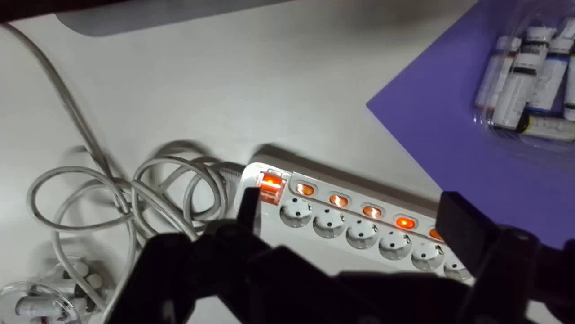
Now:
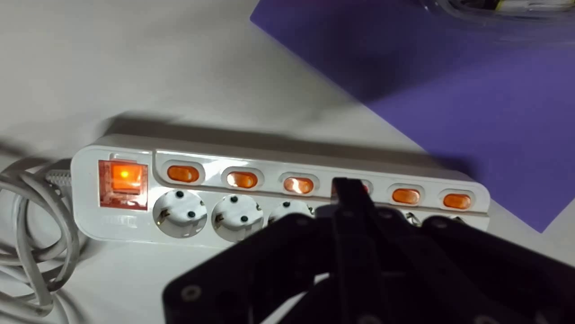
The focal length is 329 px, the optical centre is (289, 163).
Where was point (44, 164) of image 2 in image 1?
[215, 161]
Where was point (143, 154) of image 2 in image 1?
[285, 173]
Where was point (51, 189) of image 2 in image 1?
[221, 179]
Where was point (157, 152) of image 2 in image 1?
[294, 173]
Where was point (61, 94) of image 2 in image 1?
[239, 124]
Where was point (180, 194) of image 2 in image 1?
[295, 200]
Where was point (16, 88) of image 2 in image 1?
[215, 115]
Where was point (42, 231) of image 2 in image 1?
[198, 202]
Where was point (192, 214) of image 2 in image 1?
[298, 213]
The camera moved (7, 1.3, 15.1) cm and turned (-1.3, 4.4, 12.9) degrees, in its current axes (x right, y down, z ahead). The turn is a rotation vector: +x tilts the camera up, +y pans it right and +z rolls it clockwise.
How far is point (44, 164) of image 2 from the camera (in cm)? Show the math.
Same point in image 1: (215, 161)
Lens distortion: small
Without the rotation = (215, 161) rotated by (1.3, -4.4, -12.9) degrees = (189, 173)
Parallax in x = 189 - 44 = 145 px
Pixels from centre = 189 - 289 = -100 px
Depth = (focal length · move right - pixels from centre · move ahead) / parallax = (329 · 7 - (-100) · 15.1) / 145 = (2303 - (-1510)) / 145 = 3813 / 145 = 26.3 cm
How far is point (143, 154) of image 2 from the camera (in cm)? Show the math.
Same point in image 1: (285, 173)
Lens distortion: small
Without the rotation = (285, 173) rotated by (1.3, -4.4, -12.9) degrees = (261, 169)
Parallax in x = 261 - 143 = 118 px
Pixels from centre = 261 - 289 = -28 px
Depth = (focal length · move right - pixels from centre · move ahead) / parallax = (329 · 7 - (-28) · 15.1) / 118 = (2303 - (-422.8)) / 118 = 2725.8 / 118 = 23.1 cm
